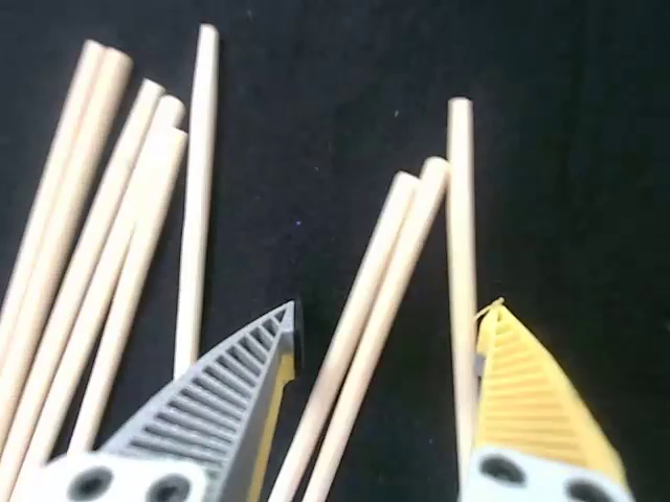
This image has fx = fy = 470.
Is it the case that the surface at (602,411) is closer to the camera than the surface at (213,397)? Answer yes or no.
No
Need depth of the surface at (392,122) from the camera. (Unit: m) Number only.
0.14
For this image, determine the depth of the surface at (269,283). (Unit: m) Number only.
0.16
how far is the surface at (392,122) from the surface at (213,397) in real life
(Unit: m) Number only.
0.09
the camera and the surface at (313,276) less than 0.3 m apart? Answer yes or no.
Yes
